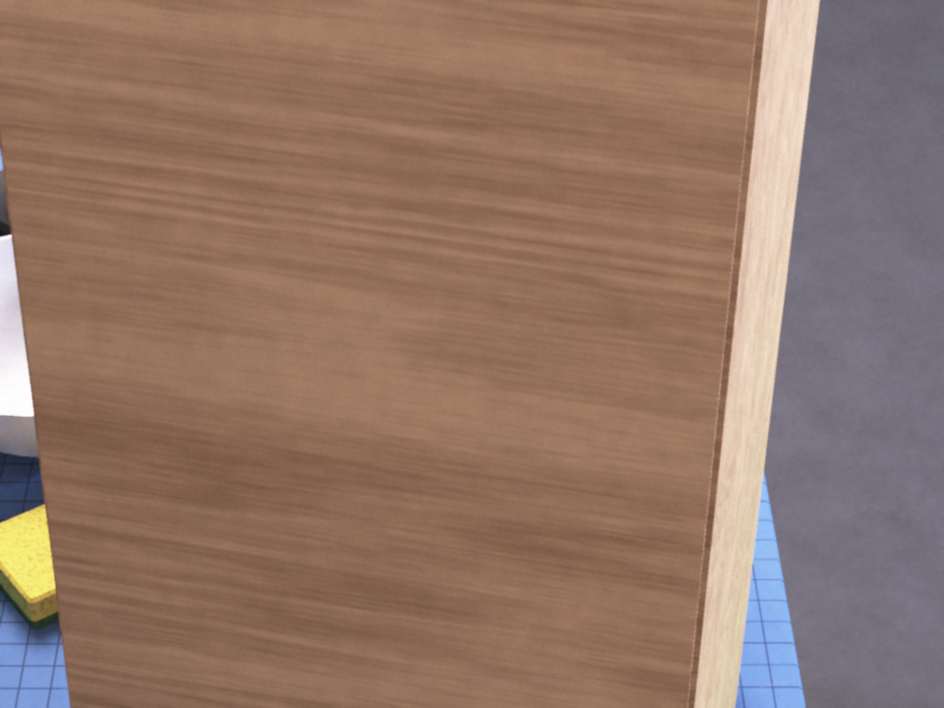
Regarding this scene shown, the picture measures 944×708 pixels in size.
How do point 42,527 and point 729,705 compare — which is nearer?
point 729,705

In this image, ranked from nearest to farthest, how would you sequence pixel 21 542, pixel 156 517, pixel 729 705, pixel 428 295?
1. pixel 428 295
2. pixel 156 517
3. pixel 729 705
4. pixel 21 542

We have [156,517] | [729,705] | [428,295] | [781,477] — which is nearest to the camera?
[428,295]

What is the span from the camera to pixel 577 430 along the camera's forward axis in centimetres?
85.9

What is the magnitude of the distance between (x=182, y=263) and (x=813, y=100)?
240.4cm

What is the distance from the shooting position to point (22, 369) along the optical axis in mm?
1579

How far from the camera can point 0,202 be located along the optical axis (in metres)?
1.681

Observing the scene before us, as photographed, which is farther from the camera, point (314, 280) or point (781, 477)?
point (781, 477)

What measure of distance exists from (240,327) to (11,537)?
59.7 centimetres

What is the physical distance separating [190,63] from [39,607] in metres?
0.650

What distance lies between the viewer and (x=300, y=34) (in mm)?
784

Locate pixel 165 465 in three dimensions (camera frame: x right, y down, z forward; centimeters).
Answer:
(-11.8, 4.3, 91.6)

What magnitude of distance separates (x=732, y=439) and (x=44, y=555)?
24.13 inches

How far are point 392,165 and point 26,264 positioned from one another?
15.3 cm

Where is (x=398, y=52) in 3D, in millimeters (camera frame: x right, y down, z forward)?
(-24, -99, 780)

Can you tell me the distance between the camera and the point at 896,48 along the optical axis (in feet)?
10.773

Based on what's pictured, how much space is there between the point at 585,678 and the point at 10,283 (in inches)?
30.20

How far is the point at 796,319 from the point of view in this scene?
2.786 m

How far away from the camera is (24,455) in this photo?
1.486 meters

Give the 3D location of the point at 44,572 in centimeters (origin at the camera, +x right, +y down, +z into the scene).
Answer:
(-25.0, 12.8, 139.5)

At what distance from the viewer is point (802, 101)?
1.068 m

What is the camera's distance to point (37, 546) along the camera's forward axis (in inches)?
55.62

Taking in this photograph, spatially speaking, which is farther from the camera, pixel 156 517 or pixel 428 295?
pixel 156 517
